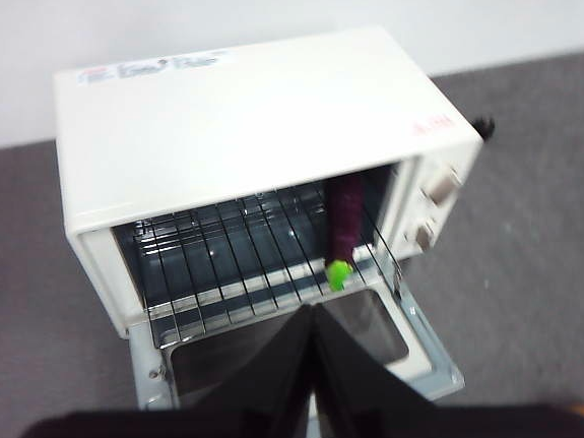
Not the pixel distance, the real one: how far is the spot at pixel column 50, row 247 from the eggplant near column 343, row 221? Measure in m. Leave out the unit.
0.364
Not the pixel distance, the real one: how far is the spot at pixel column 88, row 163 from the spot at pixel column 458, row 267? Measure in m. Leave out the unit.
0.434
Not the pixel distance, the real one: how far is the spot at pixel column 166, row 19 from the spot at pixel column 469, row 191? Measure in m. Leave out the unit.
0.481
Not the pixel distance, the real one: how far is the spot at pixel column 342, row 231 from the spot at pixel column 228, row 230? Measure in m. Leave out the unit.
0.157
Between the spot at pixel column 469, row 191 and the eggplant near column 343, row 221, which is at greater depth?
spot at pixel column 469, row 191
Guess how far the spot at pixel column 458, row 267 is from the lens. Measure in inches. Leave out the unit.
22.6
